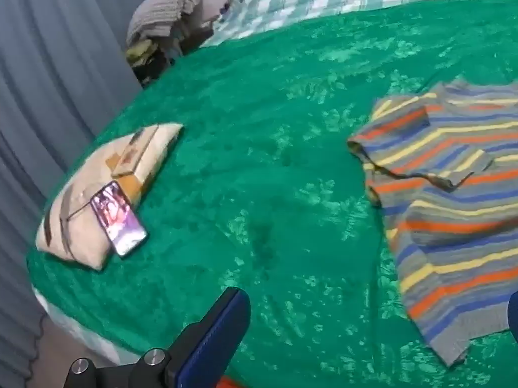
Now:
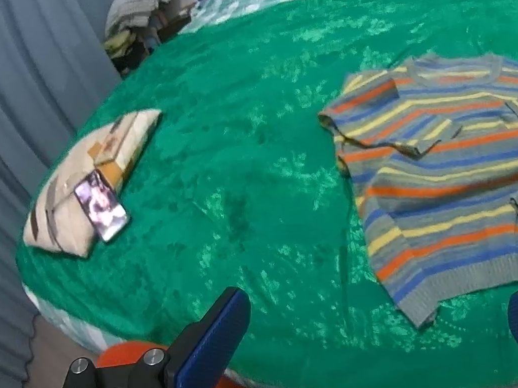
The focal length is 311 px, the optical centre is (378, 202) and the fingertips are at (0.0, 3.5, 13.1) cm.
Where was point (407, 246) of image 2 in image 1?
[439, 283]
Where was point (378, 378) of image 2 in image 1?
out of view
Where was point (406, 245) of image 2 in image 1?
[439, 282]
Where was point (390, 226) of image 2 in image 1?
[423, 262]
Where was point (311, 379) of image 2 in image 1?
out of view
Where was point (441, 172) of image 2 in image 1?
[474, 206]
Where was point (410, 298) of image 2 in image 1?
[442, 336]
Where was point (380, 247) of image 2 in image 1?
[413, 284]
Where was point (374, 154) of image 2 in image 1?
[406, 185]
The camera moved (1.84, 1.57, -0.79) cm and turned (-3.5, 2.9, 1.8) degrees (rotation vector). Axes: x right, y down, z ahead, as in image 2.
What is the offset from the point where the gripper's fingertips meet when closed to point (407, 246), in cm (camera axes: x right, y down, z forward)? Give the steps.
In image 1: (439, 283)
Lens distortion: too large to triangulate
Depth ≈ 30.9 cm
Right of the camera = (x − centre x) × depth ÷ focal length = (407 − 378) × 30.9 ÷ 311 = 2.9 cm
Down from the camera = (y − centre y) × depth ÷ focal length = (246 − 202) × 30.9 ÷ 311 = 4.4 cm
From the fingertips = (right, down, depth) − fingertips = (2.9, 4.4, 30.9) − (0.0, 3.5, 13.1) = (2.9, 0.9, 17.8) cm
Between the fingers? no
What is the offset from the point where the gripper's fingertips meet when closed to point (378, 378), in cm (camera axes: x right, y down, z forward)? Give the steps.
In image 1: out of view, so can't triangulate
Depth ≈ 26.8 cm
Right of the camera ≈ 0.0 cm
Down from the camera ≈ 17.1 cm
From the fingertips = (right, down, depth) − fingertips = (0.0, 17.1, 26.8) − (0.0, 3.5, 13.1) = (0.0, 13.6, 13.7) cm
Between the fingers? no
